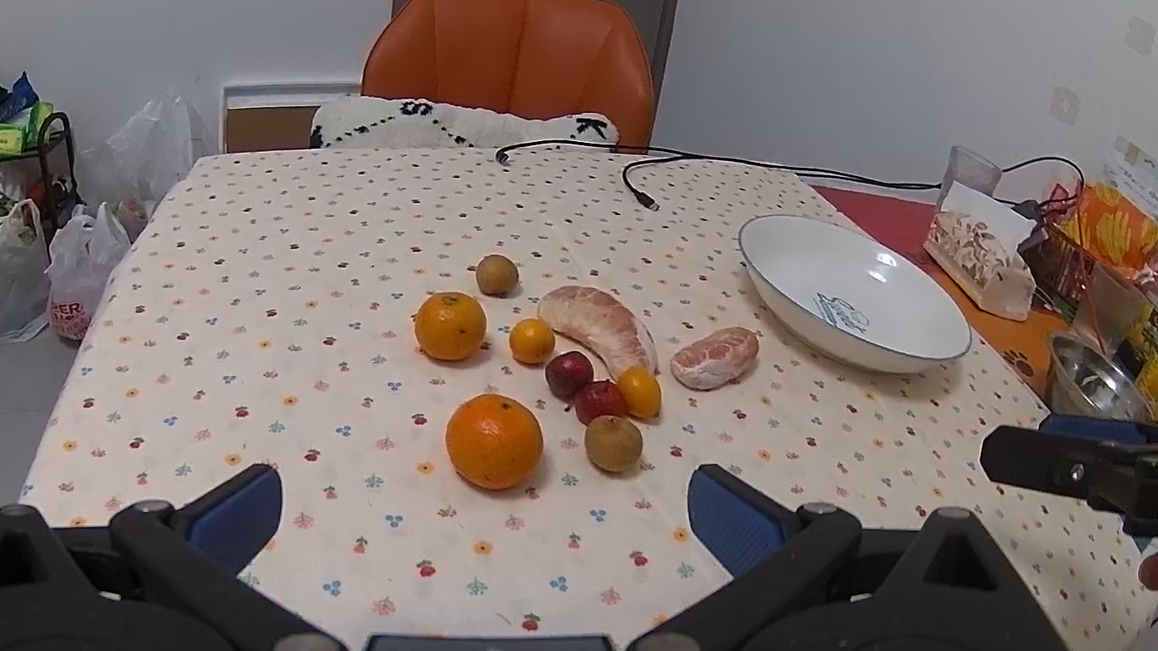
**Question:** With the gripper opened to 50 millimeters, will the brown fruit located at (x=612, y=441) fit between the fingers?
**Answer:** yes

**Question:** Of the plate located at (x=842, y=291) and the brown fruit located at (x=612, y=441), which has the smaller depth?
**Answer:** brown fruit

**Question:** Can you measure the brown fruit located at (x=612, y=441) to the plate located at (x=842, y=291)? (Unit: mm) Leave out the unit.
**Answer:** 314

